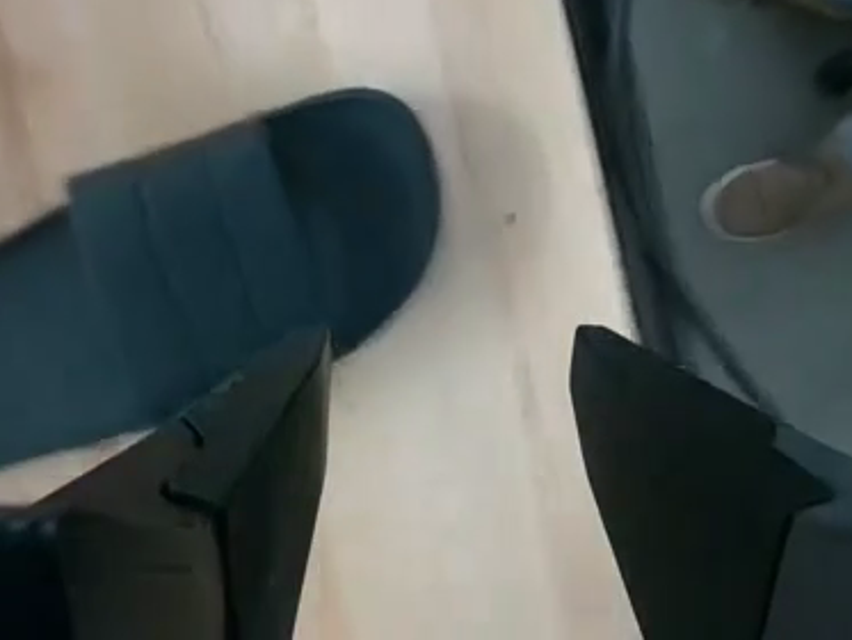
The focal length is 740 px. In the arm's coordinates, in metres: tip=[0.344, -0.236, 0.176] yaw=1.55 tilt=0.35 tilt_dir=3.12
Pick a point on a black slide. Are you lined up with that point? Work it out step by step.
Black slide: pixel (247, 236)
Going straight down, the gripper lands at: (426, 283)
Error right in the picture ≈ -0.061 m
Error up in the picture ≈ 0.020 m
Picture right, in the arm's axes = (cos(yaw), sin(yaw)) = (cos(1.55), sin(1.55)) = (0.021, 1.000)
Picture up, in the arm's axes = (-sin(yaw), cos(yaw)) = (-1.000, 0.021)
Move = error right × picture right + error up × picture up = -0.061 × (0.021, 1.000) + 0.020 × (-1.000, 0.021) = (-0.021, -0.061) m
Target = tip + move = (0.344, -0.236) + (-0.021, -0.061) = (0.323, -0.297) m
Distance to move = √((-0.021)² + (-0.061)²) = 0.065 m
Lined up (within 0.02 m)? 0.065 ≥ 0.02, so no
